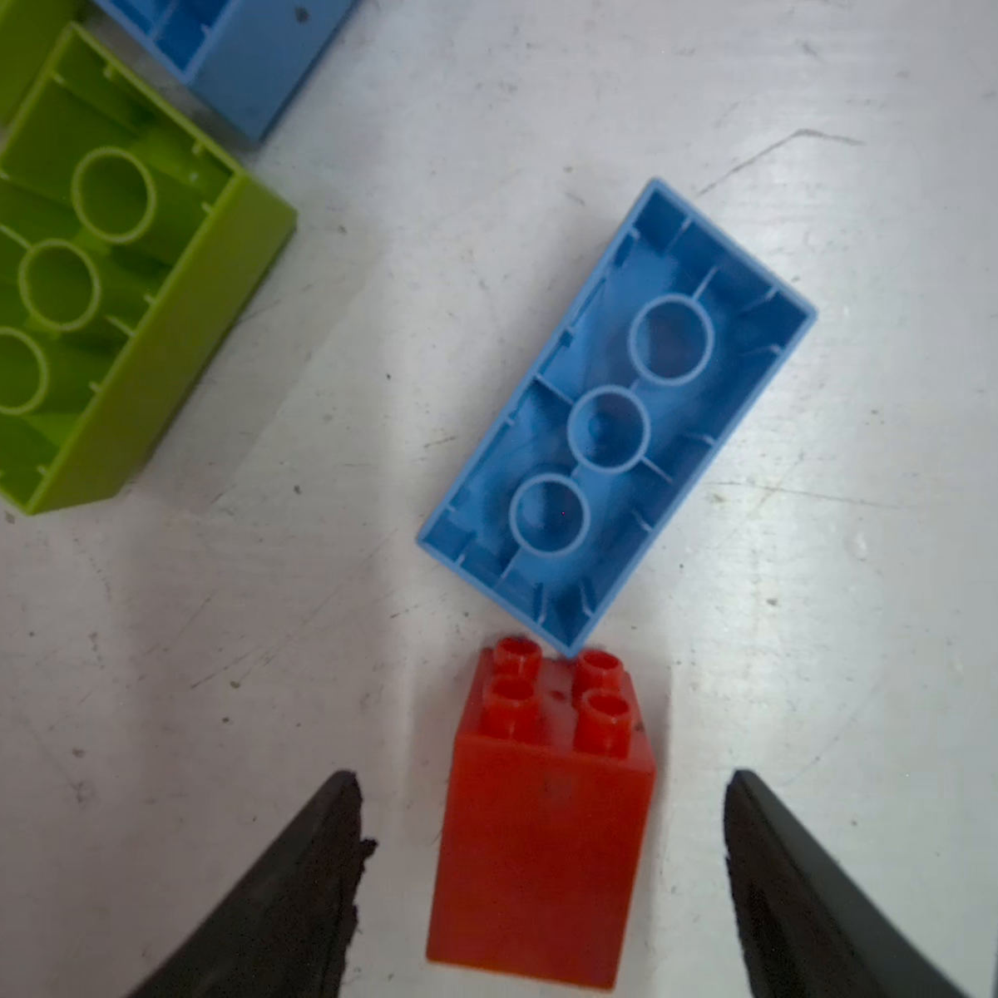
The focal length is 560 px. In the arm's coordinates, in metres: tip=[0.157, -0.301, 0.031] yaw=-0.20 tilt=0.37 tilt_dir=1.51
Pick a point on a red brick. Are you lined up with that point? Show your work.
Red brick: pixel (543, 857)
Where the gripper would land: (538, 812)
Gap right in the picture ≈ 0.001 m
Gap up in the picture ≈ -0.003 m
Picture right, in the arm's axes = (cos(yaw), sin(yaw)) = (cos(-0.20), sin(-0.20)) = (0.980, -0.199)
Picture up, in the arm's axes = (-sin(yaw), cos(yaw)) = (0.199, 0.980)
Move = gap right × picture right + gap up × picture up = 0.001 × (0.980, -0.199) + (-0.003) × (0.199, 0.980) = (0.000, -0.003) m
New position = tip + move = (0.157, -0.301) + (0.000, -0.003) = (0.157, -0.304) m
Distance to move = √(0.000² + (-0.003)²) = 0.003 m
Lined up (within 0.02 m)? 0.003 < 0.02, so yes
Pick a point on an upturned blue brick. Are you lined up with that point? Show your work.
Upturned blue brick: pixel (618, 414)
Where the gripper would land: (538, 812)
Gap right in the picture ≈ 0.013 m
Gap up in the picture ≈ 0.063 m
Picture right, in the arm's axes = (cos(yaw), sin(yaw)) = (cos(-0.20), sin(-0.20)) = (0.980, -0.199)
Picture up, in the arm's axes = (-sin(yaw), cos(yaw)) = (0.199, 0.980)
Move = gap right × picture right + gap up × picture up = 0.013 × (0.980, -0.199) + 0.063 × (0.199, 0.980) = (0.025, 0.059) m
New position = tip + move = (0.157, -0.301) + (0.025, 0.059) = (0.182, -0.242) m
Distance to move = √(0.025² + 0.059²) = 0.064 m
Lined up (within 0.02 m)? 0.064 ≥ 0.02, so no
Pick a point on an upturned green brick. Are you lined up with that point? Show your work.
Upturned green brick: pixel (81, 276)
Where the gripper would land: (538, 812)
Gap right in the picture ≈ -0.075 m
Gap up in the picture ≈ 0.084 m
Picture right, in the arm's axes = (cos(yaw), sin(yaw)) = (cos(-0.20), sin(-0.20)) = (0.980, -0.199)
Picture up, in the arm's axes = (-sin(yaw), cos(yaw)) = (0.199, 0.980)
Move = gap right × picture right + gap up × picture up = -0.075 × (0.980, -0.199) + 0.084 × (0.199, 0.980) = (-0.057, 0.097) m
New position = tip + move = (0.157, -0.301) + (-0.057, 0.097) = (0.100, -0.204) m
Distance to move = √((-0.057)² + 0.097²) = 0.113 m
Lined up (within 0.02 m)? 0.113 ≥ 0.02, so no
